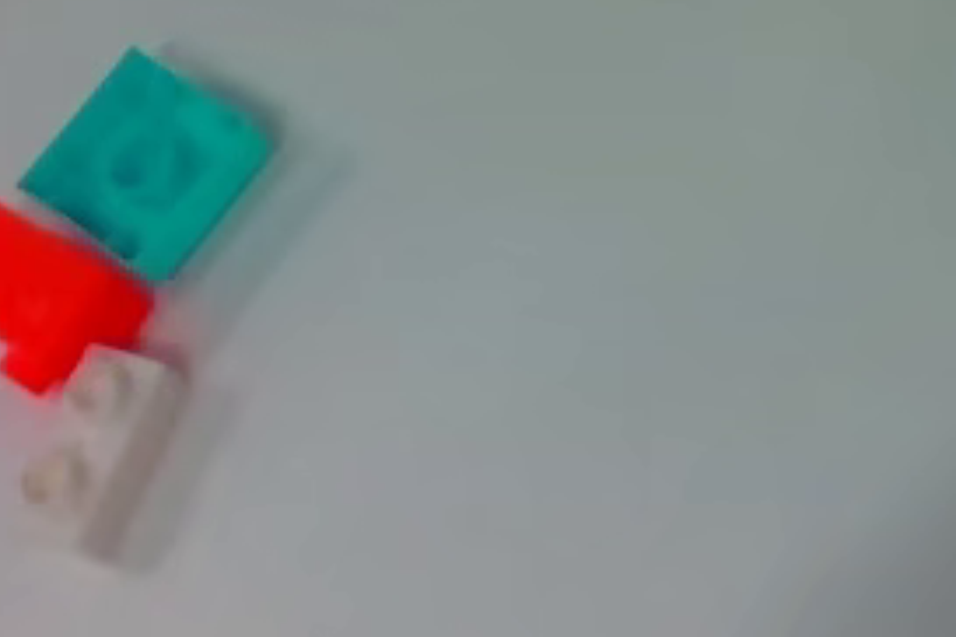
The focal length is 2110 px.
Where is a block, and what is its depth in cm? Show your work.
Position in the image: (152, 159)
Endpoints: (93, 236), (206, 93)
Size in pixels = sqrt((206 - 93)^2 + (236 - 93)^2) = 182 px
Physical size: about 3.0 cm
Depth = focal length * physical size / size in pixels = 2110 * 3.0 / 182 = 34.8 cm
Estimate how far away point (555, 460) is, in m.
0.325
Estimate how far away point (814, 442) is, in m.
0.314
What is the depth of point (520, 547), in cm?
32.0
